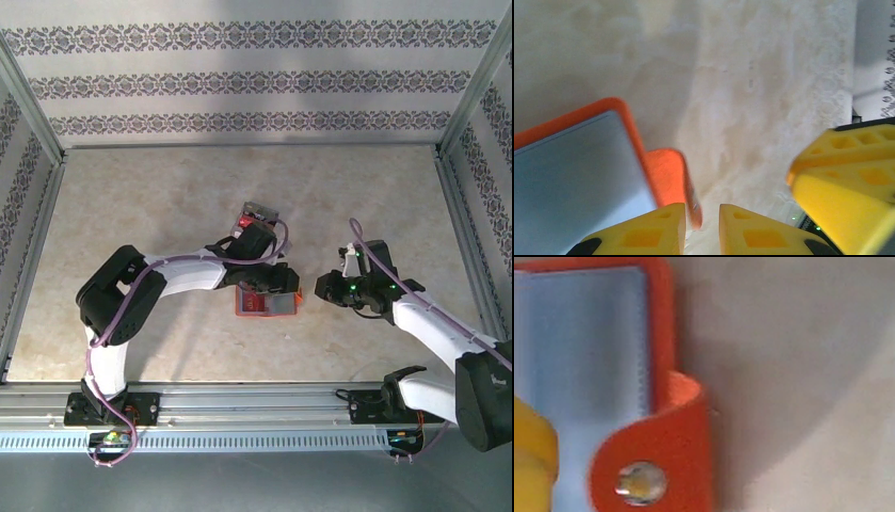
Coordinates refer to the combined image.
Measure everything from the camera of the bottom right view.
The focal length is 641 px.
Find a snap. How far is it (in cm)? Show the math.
Location: (641, 480)
Endpoints: (616, 484), (667, 484)
Span in the image = 667 − 616 = 51 px
Actual span ≈ 1.1 cm
Depth = focal length × actual span ÷ span in the image = 641 × 1.1 ÷ 51 = 13.8 cm
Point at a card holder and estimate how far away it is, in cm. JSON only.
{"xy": [558, 369], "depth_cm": 17.4}
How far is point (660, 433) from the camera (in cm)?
13.8
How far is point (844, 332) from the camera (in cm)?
13.9
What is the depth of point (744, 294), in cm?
15.4
